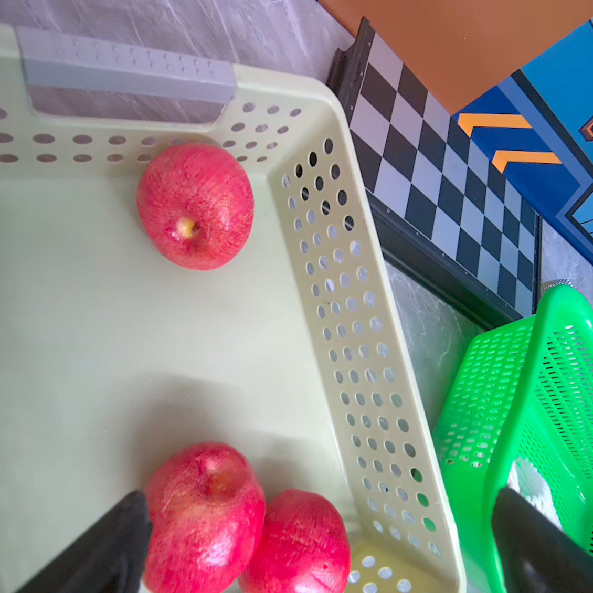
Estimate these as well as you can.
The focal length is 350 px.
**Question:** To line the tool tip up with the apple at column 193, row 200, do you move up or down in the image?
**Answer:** Head up to aim at the apple at column 193, row 200.

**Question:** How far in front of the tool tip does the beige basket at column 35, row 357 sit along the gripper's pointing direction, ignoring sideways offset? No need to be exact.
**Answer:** Something like 80 mm.

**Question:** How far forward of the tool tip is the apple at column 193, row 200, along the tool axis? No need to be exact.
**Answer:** 115 mm from the fingertips.

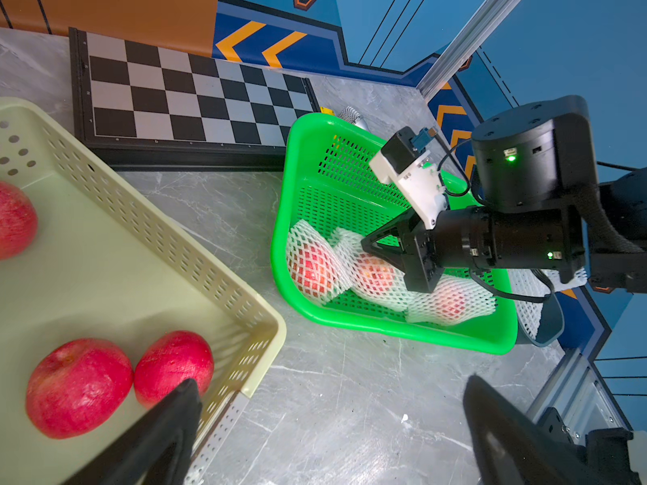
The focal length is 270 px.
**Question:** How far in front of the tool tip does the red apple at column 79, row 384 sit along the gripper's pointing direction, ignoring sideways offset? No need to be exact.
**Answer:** Something like 64 mm.

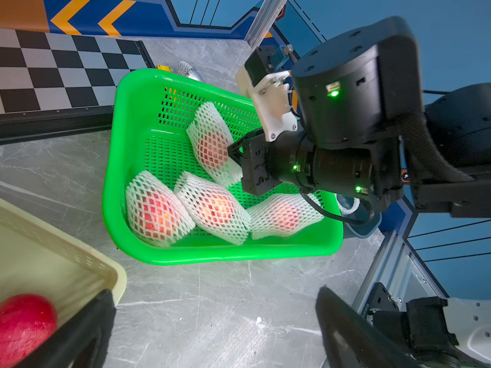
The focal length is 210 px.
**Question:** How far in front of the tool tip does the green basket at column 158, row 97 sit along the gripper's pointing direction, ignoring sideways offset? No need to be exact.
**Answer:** Something like 296 mm.

